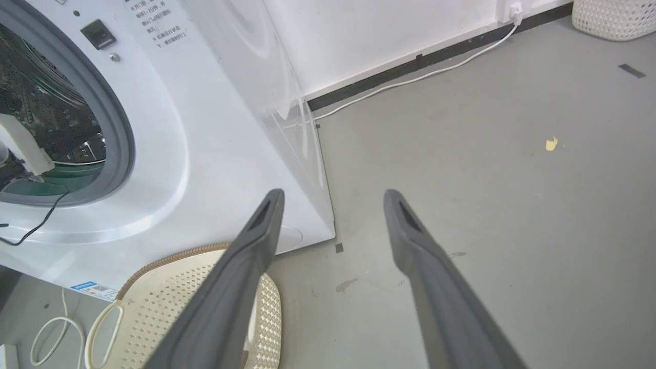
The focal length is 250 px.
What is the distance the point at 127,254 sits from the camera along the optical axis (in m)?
0.470

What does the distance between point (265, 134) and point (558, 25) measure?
103.1 centimetres

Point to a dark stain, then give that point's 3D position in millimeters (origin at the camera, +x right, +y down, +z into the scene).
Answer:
(346, 285), at (41, 204, 494)

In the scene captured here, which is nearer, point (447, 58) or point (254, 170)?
point (254, 170)

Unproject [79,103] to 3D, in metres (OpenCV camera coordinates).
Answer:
(-0.374, -0.119, 0.365)

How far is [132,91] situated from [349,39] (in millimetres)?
652

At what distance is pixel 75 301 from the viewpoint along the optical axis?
2.345ft

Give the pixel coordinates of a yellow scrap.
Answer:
(551,144)

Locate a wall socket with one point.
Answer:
(514, 9)

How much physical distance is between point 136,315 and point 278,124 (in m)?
0.465

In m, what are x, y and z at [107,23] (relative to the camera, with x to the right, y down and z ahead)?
(-0.204, -0.148, 0.224)

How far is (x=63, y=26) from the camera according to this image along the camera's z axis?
0.220m

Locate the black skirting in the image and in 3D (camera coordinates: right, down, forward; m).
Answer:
(441, 54), at (0.376, -0.415, 0.807)

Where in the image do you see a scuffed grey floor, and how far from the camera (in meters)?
(512, 204), 0.484 meters

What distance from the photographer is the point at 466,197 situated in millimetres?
526

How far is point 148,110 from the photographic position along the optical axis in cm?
29.2

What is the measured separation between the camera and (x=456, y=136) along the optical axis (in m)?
0.630

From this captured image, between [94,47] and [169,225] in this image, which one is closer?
[94,47]

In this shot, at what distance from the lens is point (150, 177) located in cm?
36.6

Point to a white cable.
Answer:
(410, 81)

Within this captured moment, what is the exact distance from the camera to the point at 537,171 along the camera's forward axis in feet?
1.663

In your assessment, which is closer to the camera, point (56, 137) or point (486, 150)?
point (56, 137)

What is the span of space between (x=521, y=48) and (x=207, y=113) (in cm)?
93.3
